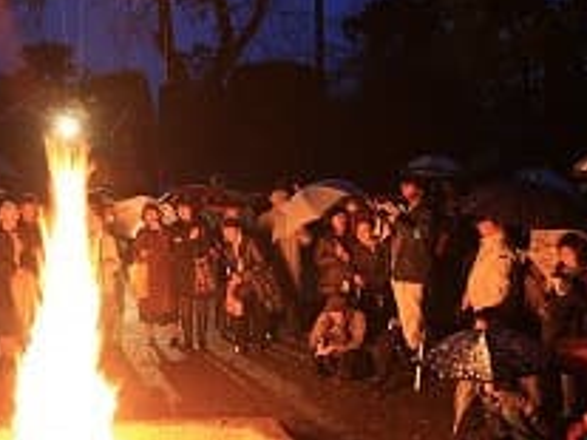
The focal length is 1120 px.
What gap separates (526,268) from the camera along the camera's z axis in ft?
37.1

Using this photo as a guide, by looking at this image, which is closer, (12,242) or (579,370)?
(579,370)

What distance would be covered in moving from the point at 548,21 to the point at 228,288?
1464cm

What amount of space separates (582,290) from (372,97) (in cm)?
2223

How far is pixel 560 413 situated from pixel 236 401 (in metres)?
3.30

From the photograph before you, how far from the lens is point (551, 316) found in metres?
10.6

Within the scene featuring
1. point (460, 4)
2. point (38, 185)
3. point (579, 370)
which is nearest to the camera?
point (579, 370)

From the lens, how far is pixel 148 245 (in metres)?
14.5

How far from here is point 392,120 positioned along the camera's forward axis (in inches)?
1206

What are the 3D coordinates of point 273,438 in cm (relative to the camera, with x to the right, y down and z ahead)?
(-17, 179, 923)

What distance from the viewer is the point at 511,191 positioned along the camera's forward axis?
1140cm

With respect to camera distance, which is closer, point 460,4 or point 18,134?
point 460,4

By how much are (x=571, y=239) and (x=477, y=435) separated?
2022 mm

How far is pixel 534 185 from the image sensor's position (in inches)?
456

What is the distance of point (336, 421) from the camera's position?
11270mm

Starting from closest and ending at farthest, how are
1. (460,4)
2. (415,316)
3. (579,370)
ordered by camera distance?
(579,370) < (415,316) < (460,4)

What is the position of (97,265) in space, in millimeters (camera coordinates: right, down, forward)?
(-2507, 579, 14199)

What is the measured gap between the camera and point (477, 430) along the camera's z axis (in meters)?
10.9

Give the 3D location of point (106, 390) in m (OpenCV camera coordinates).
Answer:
(-1.63, 1.49, 9.61)

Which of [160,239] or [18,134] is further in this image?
[18,134]

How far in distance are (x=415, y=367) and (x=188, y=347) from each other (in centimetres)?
307

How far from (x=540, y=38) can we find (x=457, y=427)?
56.6 ft

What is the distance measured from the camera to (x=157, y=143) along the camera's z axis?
3392 centimetres
